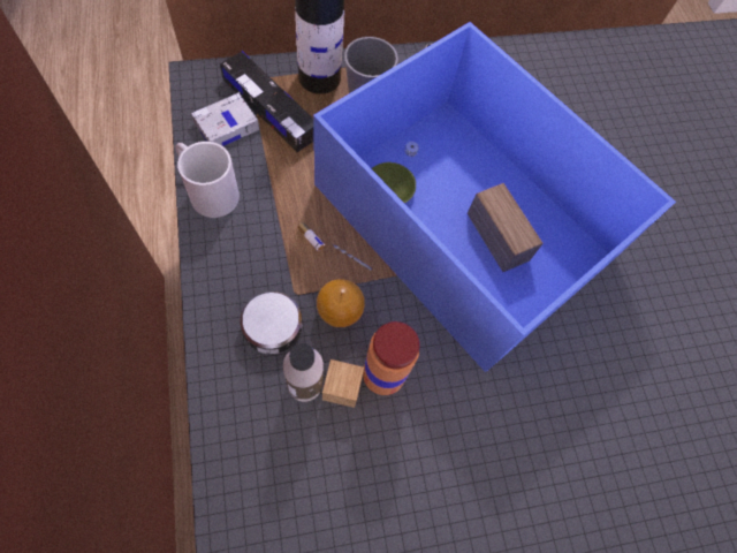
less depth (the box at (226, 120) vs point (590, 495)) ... point (590, 495)
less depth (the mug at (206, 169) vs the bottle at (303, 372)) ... bottle
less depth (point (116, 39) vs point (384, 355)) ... point (384, 355)
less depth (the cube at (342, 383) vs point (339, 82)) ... cube at (342, 383)
